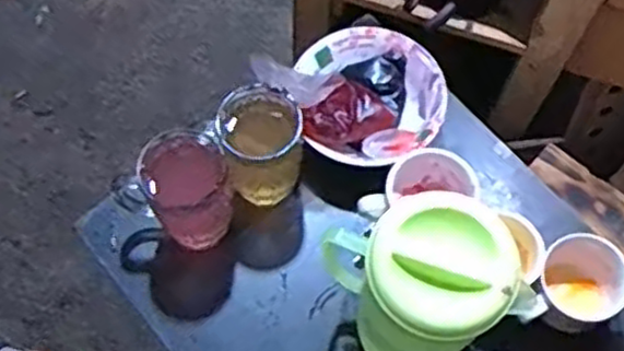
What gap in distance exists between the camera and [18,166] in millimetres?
1637

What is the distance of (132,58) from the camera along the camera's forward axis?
1.727 m

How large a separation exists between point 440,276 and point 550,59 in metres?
0.434

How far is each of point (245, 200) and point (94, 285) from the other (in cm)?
82.4

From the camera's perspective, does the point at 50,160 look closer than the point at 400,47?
No

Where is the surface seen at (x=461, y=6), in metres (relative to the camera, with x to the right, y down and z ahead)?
(0.177, -0.200, 0.902)

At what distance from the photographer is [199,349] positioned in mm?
725

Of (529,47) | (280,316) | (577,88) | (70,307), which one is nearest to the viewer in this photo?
(280,316)

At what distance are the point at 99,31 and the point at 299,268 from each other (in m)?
1.166

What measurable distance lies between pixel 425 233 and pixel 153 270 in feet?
1.022

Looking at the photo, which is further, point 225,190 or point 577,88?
point 577,88

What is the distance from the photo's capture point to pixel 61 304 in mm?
1489

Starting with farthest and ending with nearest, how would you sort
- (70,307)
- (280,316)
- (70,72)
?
1. (70,72)
2. (70,307)
3. (280,316)

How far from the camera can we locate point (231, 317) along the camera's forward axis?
0.735 m

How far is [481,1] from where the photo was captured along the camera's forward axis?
905 millimetres

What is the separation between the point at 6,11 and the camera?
1.790 metres

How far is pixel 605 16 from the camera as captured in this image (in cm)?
92.8

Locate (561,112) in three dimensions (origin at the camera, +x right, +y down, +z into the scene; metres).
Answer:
(0.338, -0.086, 1.028)

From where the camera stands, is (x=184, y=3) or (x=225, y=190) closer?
(x=225, y=190)

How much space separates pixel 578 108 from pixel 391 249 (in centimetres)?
57.4

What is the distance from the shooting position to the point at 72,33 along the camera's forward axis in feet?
5.705

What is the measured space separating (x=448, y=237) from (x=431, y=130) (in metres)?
0.218

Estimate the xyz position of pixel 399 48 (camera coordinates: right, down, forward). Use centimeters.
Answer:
(9.1, -13.2, 79.9)
